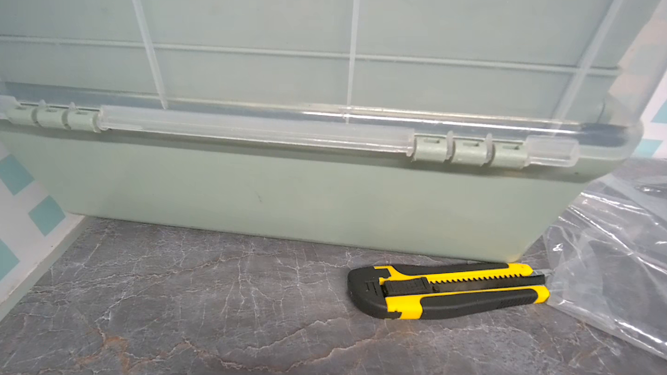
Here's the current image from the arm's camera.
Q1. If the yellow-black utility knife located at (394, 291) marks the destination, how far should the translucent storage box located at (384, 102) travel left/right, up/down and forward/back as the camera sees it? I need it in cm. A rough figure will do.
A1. Right 2 cm; down 10 cm; forward 5 cm.

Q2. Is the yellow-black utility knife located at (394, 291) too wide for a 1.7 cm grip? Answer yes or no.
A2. Yes.

